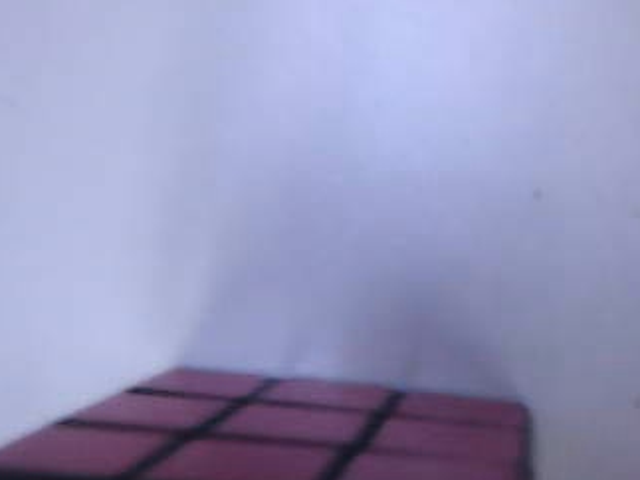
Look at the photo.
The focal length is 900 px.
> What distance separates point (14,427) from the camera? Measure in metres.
0.153
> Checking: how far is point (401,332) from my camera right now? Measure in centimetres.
14.0
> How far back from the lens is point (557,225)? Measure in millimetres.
135
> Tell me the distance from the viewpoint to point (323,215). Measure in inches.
5.6
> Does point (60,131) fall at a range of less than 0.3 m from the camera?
Yes.
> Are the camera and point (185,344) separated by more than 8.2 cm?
Yes.
